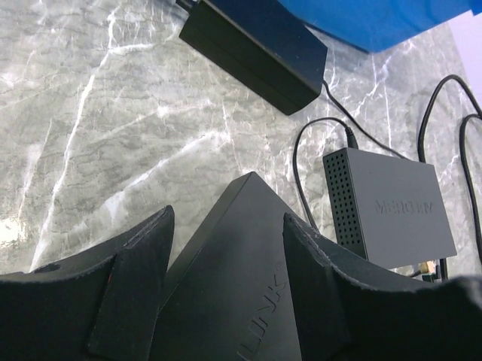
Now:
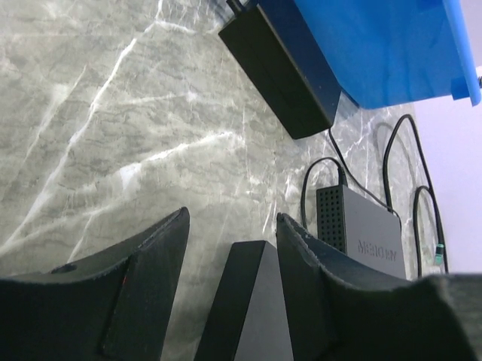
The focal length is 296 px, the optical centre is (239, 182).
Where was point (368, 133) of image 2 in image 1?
[385, 77]
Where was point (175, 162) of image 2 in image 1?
[157, 179]
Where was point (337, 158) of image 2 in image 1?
[346, 118]
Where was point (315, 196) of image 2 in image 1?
[323, 166]
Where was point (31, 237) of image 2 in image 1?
hidden
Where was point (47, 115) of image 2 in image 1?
[27, 175]
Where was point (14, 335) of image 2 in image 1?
on the gripper
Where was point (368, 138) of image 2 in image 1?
[386, 83]
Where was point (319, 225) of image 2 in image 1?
[330, 193]
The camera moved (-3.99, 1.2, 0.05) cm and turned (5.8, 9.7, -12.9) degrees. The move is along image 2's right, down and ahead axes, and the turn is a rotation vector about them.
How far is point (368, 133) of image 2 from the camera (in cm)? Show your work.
Same point in image 1: (385, 77)
Lens distortion: small
With the camera's turn undone = (385, 77) rotated by (-5.8, -9.7, 12.9) degrees = (339, 142)
Parallax in x = 339 - 368 = -29 px
Pixels from centre = 339 - 239 = 100 px
Depth = (focal length * move right - pixels from centre * move ahead) / parallax = (296 * (-3.99) - 100 * 0.05) / (-29) = (-1181.04 - 5) / (-29) = -1186.04 / (-29) = 40.9 cm
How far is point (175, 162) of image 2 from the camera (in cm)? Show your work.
Same point in image 1: (157, 179)
Lens distortion: small
With the camera's turn undone = (157, 179) rotated by (-5.8, -9.7, 12.9) degrees = (100, 184)
Parallax in x = 100 - 175 = -75 px
Pixels from centre = 100 - 239 = -139 px
Depth = (focal length * move right - pixels from centre * move ahead) / parallax = (296 * (-3.99) - (-139) * 0.05) / (-75) = (-1181.04 - (-6.95)) / (-75) = -1174.09 / (-75) = 15.7 cm
